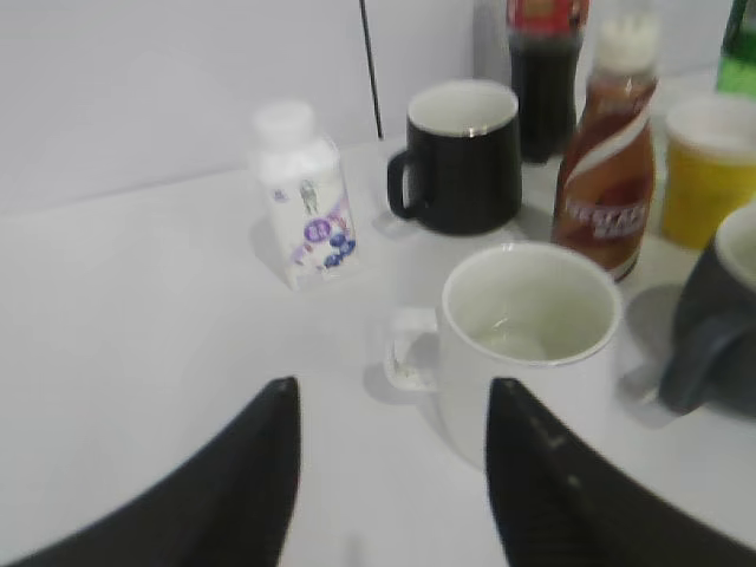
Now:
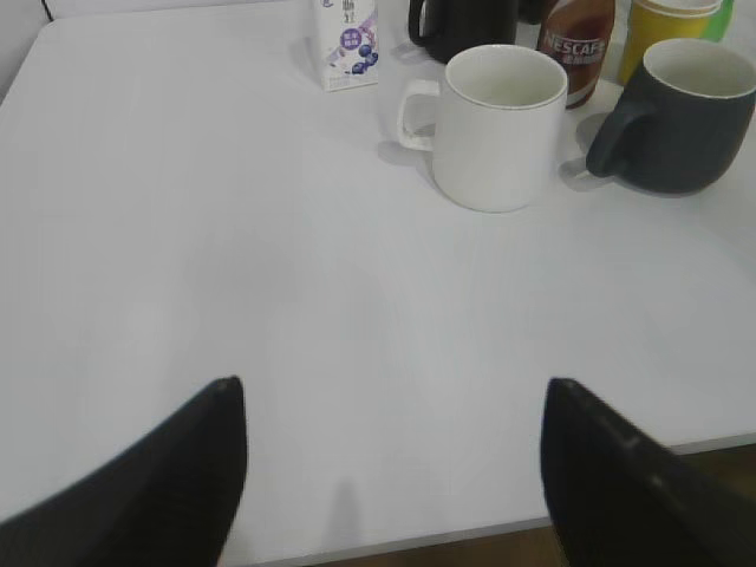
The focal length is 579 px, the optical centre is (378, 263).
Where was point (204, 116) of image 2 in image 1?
[141, 348]
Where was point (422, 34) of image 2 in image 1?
[407, 206]
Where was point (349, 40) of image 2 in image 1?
[315, 233]
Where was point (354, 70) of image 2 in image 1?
[328, 263]
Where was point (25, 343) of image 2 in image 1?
out of view
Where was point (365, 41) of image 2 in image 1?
[336, 231]
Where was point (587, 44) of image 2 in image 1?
[625, 213]
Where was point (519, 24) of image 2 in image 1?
[524, 167]
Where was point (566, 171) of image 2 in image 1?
[626, 392]
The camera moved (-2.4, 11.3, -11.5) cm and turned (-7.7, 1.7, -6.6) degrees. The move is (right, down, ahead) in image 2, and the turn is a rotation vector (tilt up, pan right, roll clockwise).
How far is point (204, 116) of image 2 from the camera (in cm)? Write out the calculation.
Same point in image 1: (141, 348)
Lens distortion: small
With the camera's turn undone = (141, 348) rotated by (7.7, -1.7, 6.6) degrees = (119, 241)
Disparity in y = 241 - 116 = 125 px
Pixels from centre = 241 - 263 = -22 px
Depth = (focal length * move down - pixels from centre * move ahead) / disparity = (579 * 11.3 - (-22) * (-11.5)) / 125 = (6542.7 - 253) / 125 = 6289.7 / 125 = 50.3 cm
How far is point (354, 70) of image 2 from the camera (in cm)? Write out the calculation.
Same point in image 1: (328, 263)
Lens distortion: small
With the camera's turn undone = (328, 263) rotated by (7.7, -1.7, 6.6) degrees = (315, 178)
Disparity in y = 178 - 70 = 108 px
Pixels from centre = 178 - 263 = -85 px
Depth = (focal length * move down - pixels from centre * move ahead) / disparity = (579 * 11.3 - (-85) * (-11.5)) / 108 = (6542.7 - 977.5) / 108 = 5565.2 / 108 = 51.5 cm
